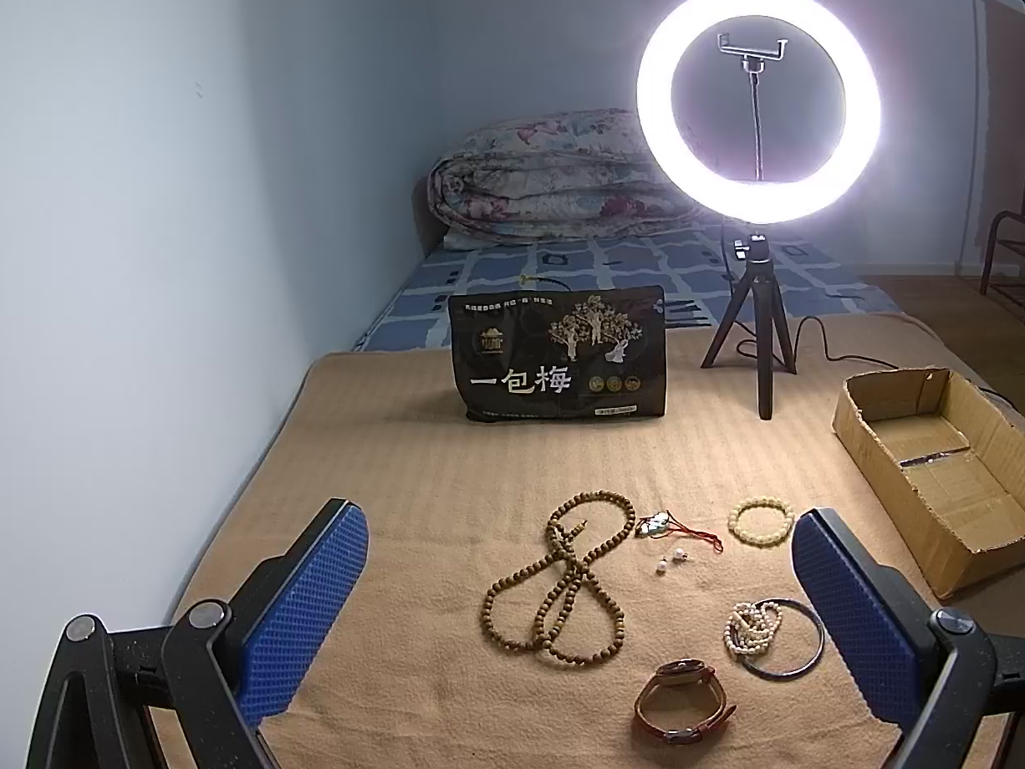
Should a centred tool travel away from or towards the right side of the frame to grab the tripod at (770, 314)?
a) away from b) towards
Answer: b)
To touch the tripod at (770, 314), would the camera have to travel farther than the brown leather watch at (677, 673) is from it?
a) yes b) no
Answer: a)
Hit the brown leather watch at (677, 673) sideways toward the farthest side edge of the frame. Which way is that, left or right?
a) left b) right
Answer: a)
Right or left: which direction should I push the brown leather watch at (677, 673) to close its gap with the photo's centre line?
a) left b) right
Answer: a)
